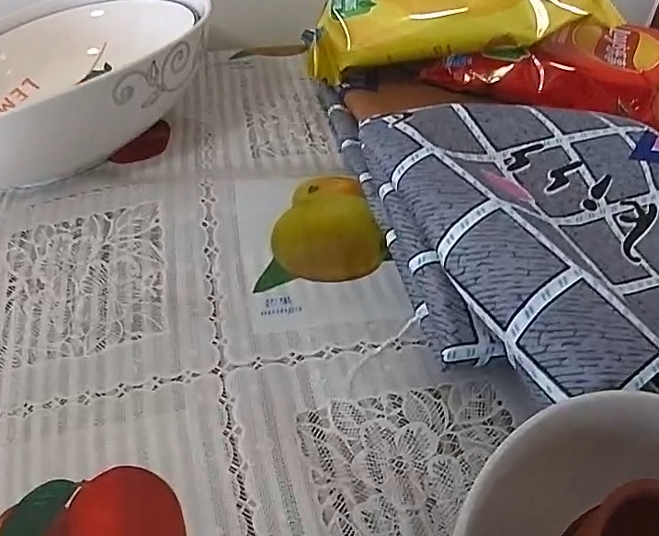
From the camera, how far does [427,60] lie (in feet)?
1.167

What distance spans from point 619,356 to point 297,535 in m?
0.115

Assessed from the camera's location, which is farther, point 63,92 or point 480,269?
point 63,92

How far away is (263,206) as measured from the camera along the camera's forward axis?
269mm

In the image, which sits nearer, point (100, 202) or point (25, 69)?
point (100, 202)

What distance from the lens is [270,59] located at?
0.402m

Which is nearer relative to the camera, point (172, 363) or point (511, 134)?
point (172, 363)

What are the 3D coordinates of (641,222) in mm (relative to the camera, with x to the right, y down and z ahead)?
(148, -30, 247)

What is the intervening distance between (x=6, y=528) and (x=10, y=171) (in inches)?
6.71

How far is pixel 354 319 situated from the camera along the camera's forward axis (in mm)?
229

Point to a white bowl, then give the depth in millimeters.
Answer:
(631,446), 141 millimeters

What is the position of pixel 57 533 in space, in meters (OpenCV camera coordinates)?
(-0.096, 0.080, 0.161)

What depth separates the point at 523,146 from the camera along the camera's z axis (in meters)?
0.258

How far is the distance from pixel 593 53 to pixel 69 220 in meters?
0.321

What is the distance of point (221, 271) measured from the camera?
0.797ft

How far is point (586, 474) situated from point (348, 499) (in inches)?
3.05

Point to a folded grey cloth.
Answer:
(613, 267)

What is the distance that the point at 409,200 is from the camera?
225mm

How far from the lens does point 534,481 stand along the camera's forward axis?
131mm
